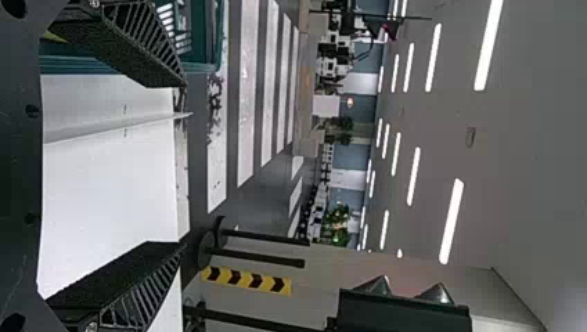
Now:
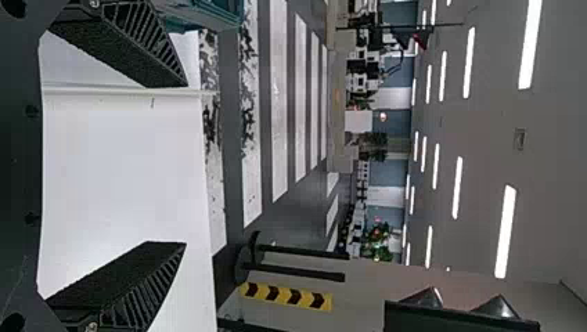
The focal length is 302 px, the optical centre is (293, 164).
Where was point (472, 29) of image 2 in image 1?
[439, 26]
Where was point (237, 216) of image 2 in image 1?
[201, 201]
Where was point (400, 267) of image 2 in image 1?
[356, 253]
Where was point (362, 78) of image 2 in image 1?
[331, 62]
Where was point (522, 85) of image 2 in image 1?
[477, 86]
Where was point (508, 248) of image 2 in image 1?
[453, 235]
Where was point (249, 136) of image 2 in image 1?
[216, 121]
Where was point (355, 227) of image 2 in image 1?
[317, 209]
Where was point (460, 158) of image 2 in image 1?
[418, 148]
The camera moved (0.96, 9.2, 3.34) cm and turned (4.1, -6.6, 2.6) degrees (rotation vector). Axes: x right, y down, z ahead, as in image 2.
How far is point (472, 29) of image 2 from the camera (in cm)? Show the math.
Same point in image 1: (439, 26)
Lens distortion: small
Corrected for the turn = (439, 26) rotated by (-4.1, 6.6, -2.6) degrees = (473, 36)
Disparity in y = 36 − 29 = 7 px, too small to triangulate
Depth by eye ≈ 538.4 cm
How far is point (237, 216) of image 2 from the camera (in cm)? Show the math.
Same point in image 1: (201, 201)
Lens distortion: small
Corrected for the turn = (201, 201) rotated by (-4.1, 6.6, -2.6) degrees = (239, 225)
Disparity in y = 225 − 216 = 9 px, too small to triangulate
Depth by eye ≈ 247.5 cm
